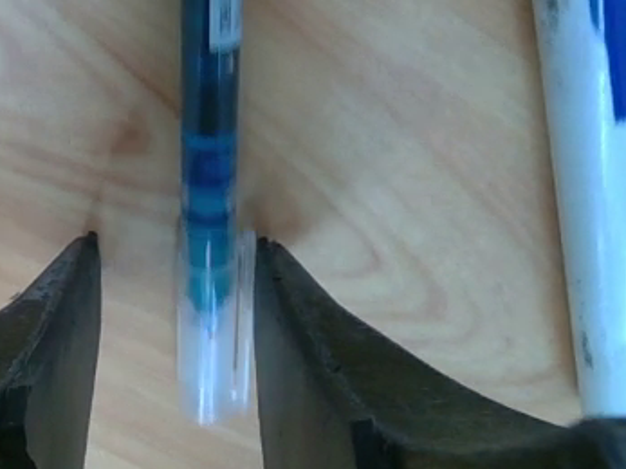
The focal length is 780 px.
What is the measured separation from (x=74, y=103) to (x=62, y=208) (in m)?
0.022

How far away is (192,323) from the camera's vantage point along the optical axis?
0.506ft

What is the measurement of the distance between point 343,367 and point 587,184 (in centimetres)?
6.5

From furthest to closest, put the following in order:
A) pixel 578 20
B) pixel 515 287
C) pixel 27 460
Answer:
pixel 515 287 > pixel 578 20 > pixel 27 460

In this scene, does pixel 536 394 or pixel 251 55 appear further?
pixel 536 394

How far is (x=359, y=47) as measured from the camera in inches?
5.15

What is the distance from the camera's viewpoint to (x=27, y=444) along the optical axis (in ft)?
0.224

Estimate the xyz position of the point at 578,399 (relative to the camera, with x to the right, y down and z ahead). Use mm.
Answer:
(56, 35, 185)

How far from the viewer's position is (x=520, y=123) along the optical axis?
0.143 metres

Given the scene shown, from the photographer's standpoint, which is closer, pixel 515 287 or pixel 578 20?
pixel 578 20

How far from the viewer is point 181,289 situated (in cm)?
15.0

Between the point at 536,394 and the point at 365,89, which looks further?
the point at 536,394

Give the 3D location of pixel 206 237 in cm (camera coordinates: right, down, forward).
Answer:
(-1.9, 0.0, 14.0)

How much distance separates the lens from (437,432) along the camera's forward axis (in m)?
0.070

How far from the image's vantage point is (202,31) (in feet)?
0.384

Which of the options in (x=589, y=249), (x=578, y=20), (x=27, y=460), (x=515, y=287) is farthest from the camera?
(x=515, y=287)

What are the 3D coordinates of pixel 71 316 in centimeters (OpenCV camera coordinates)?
(-3.4, 1.2, 10.7)

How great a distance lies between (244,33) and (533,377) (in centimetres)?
10.0

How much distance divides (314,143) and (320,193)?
11mm

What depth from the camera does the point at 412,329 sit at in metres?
0.168

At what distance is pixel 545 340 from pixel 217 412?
71 mm

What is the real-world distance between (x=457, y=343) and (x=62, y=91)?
0.096 meters

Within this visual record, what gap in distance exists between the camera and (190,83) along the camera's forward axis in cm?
12.2
